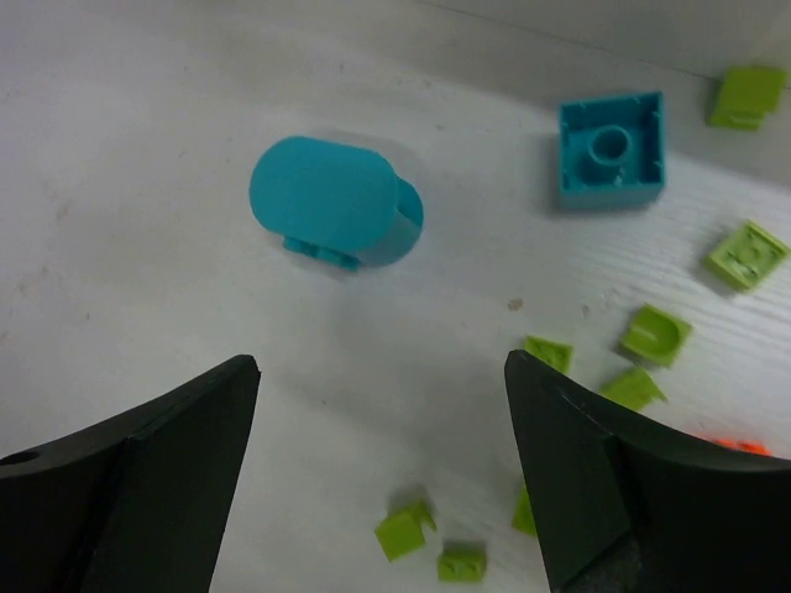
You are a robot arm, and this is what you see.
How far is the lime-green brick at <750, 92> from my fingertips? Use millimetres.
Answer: 142 millimetres
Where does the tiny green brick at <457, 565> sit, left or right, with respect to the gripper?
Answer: right
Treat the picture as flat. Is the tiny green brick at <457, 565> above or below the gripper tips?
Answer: below
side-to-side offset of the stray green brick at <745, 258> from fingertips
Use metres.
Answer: right by 0.112 metres
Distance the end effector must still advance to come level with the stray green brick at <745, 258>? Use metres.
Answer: 0.024 metres
